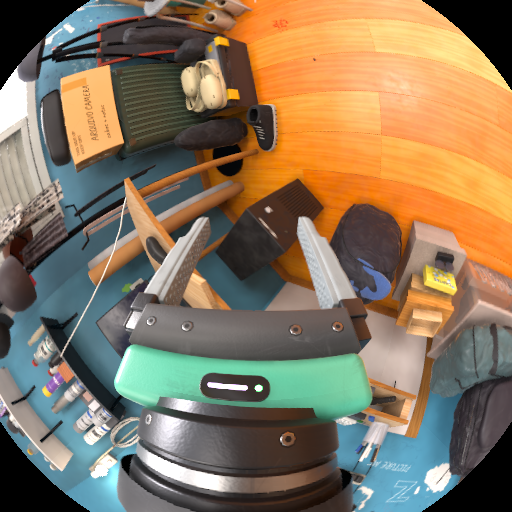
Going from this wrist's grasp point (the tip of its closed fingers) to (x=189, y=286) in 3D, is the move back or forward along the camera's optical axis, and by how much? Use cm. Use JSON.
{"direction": "forward", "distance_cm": 29.5}

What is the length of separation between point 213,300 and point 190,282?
0.073 meters

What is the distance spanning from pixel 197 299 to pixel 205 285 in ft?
0.348

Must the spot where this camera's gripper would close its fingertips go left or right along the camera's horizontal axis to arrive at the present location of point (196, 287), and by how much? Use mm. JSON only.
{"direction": "left", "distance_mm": 142}

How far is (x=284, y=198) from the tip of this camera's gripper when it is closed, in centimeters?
60.1

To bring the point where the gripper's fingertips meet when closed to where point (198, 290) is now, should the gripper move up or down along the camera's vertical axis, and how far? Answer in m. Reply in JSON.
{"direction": "down", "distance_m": 0.113}

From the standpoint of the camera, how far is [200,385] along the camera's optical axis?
0.130 feet

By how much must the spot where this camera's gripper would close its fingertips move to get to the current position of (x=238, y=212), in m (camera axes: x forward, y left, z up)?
(1.095, 0.121, 0.277)

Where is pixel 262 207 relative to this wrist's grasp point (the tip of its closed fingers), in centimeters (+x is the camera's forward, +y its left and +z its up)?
(47.0, -2.5, 14.3)

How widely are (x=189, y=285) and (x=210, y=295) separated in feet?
0.233

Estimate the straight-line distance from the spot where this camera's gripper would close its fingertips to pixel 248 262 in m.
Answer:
0.609

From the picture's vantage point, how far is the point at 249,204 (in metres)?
1.155

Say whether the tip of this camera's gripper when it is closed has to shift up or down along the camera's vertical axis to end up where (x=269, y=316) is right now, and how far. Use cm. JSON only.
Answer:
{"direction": "down", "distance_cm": 5.0}

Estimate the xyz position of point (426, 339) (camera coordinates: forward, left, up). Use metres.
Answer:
(0.647, -0.974, -0.477)

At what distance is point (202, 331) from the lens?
2.21 inches

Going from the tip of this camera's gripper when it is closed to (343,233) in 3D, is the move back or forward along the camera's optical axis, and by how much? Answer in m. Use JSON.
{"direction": "forward", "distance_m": 0.365}

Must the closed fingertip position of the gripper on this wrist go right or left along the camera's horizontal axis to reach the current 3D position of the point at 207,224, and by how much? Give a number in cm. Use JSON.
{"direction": "left", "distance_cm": 4.1}

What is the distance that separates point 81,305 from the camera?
61.4 centimetres

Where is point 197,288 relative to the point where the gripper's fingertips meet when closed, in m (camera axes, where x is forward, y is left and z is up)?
(0.258, 0.139, -0.107)

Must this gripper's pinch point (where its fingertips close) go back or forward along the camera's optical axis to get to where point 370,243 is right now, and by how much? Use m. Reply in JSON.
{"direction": "forward", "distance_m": 0.311}
